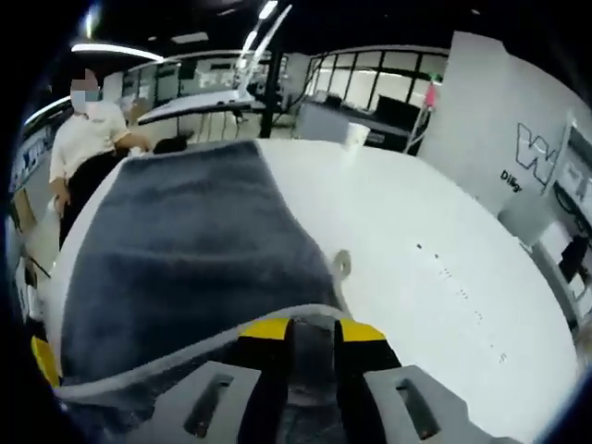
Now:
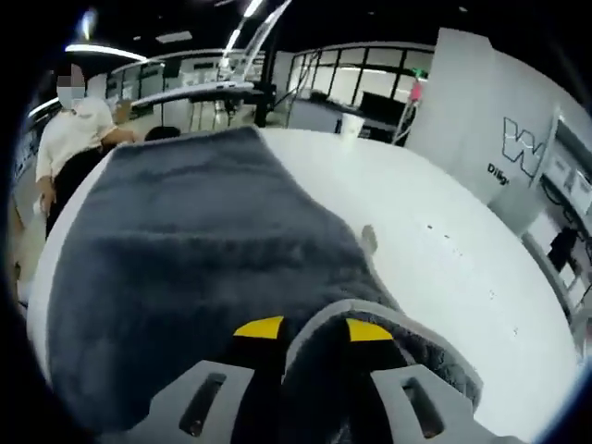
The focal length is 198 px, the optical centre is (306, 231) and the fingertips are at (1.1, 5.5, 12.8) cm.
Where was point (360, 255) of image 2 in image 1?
[328, 281]
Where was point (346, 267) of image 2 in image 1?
[314, 291]
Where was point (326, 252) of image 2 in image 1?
[295, 277]
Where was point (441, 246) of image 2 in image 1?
[428, 267]
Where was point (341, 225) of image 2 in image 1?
[315, 251]
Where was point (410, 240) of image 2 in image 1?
[391, 263]
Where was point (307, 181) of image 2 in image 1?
[295, 203]
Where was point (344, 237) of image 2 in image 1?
[315, 263]
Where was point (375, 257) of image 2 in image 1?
[344, 282]
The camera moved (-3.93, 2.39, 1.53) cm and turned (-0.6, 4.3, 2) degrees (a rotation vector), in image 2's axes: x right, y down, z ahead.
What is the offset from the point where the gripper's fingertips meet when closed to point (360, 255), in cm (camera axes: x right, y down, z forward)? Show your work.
Match in image 1: (328, 281)
Lens distortion: small
Without the rotation = (328, 281) rotated by (0.6, -4.3, -2) degrees = (315, 278)
Shift in x = 315 − 360 = -45 px
Pixels from centre = 315 − 306 = 9 px
Depth = (focal length × move right − pixels from centre × move ahead) / shift = (198 × (-3.93) − 9 × 1.53) / (-45) = (-778.14 − 13.77) / (-45) = -791.91 / (-45) = 17.6 cm
Right of the camera ≈ 5.0 cm
Down from the camera ≈ 2.3 cm
Offset = (right, down, depth) − fingertips = (5.0, 2.3, 17.6) − (1.1, 5.5, 12.8) = (3.9, -3.2, 4.8) cm
If I closed now, would that point be between the fingertips? no
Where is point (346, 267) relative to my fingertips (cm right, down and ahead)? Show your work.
Match in image 1: (314, 291)
Lens distortion: small
Without the rotation = (314, 291) rotated by (0.6, -4.3, -2) degrees = (301, 289)
Shift in x = 301 − 346 = -45 px
Pixels from centre = 301 − 306 = -5 px
Depth = (focal length × move right − pixels from centre × move ahead) / shift = (198 × (-3.93) − (-5) × 1.53) / (-45) = (-778.14 − (-7.65)) / (-45) = -770.49 / (-45) = 17.1 cm
Right of the camera ≈ 3.6 cm
Down from the camera ≈ 3.3 cm
Offset = (right, down, depth) − fingertips = (3.6, 3.3, 17.1) − (1.1, 5.5, 12.8) = (2.5, -2.2, 4.3) cm
If I closed now, would that point be between the fingertips? no
